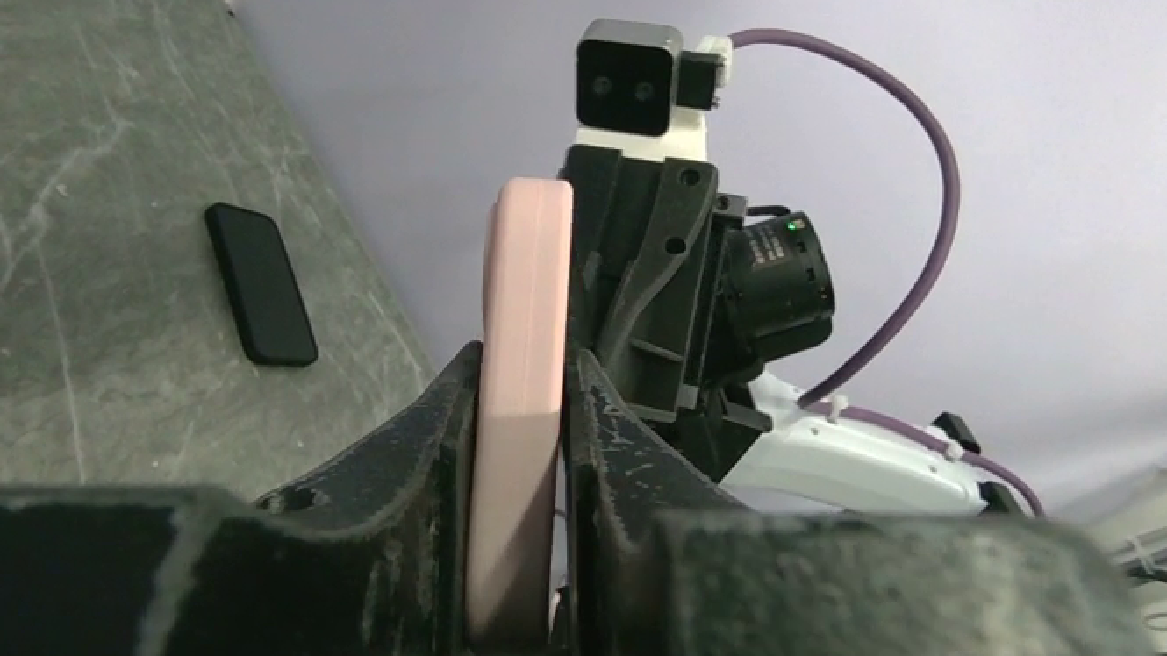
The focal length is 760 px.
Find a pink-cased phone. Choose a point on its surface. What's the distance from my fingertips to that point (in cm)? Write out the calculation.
Where the fingertips would meet: at (532, 358), depth ≈ 14.9 cm
Pink-cased phone: at (525, 265), depth ≈ 12.0 cm
Forward = object depth − fingertip depth = 12.0 − 14.9 = -2.9 cm
Right of the fingertips ≈ 0.0 cm
Down from the fingertips ≈ -1.8 cm
Distance = √(forward² + right² + down²) = √((-2.9)² + 0.0² + (-1.8)²) = 3.4 cm
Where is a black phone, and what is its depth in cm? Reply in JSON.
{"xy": [267, 307], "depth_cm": 63.7}
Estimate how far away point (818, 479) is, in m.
0.45
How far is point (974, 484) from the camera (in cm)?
47.3
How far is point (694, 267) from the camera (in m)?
0.29
